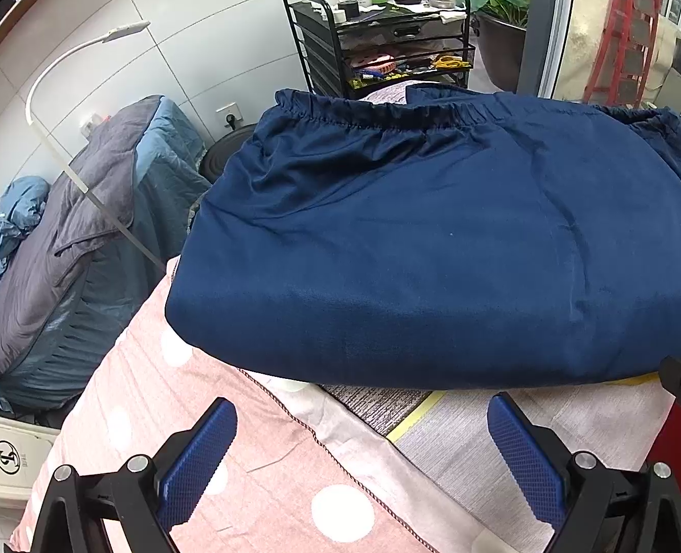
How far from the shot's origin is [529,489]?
63 millimetres

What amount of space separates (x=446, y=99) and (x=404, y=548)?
49.8 centimetres

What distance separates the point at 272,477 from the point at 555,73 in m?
2.306

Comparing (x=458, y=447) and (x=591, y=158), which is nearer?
(x=591, y=158)

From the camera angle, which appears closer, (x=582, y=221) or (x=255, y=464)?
(x=582, y=221)

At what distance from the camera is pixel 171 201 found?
2.485ft

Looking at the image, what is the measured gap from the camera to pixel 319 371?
0.198 m

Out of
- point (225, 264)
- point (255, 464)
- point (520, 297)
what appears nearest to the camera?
point (520, 297)

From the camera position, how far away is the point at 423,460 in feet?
0.901

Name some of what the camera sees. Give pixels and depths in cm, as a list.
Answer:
- pink dotted sheet (282, 514): 28.0 cm
- navy garment (466, 249): 18.3 cm

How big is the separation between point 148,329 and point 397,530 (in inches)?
18.53

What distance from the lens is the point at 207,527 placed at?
0.281 m

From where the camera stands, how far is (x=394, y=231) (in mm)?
203

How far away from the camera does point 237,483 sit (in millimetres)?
307

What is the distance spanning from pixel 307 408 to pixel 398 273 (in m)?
0.226

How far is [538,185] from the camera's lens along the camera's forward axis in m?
0.193

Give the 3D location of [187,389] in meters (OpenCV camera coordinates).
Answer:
(-0.219, 0.153, 0.384)

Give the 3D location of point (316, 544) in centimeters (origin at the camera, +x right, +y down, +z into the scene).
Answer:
(-3.4, 29.7, 25.6)
